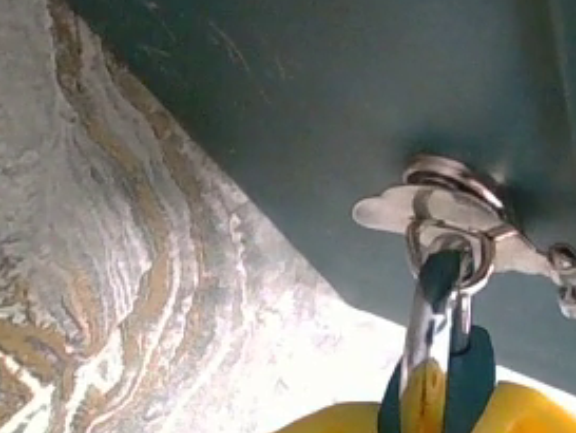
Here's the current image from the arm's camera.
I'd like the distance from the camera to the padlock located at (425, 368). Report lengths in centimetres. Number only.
8.3
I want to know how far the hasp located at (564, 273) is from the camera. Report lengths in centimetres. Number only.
8.3
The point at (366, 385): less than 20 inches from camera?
yes
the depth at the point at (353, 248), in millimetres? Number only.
126
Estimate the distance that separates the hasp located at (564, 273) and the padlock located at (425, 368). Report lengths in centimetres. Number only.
1.7
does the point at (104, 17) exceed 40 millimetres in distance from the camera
yes
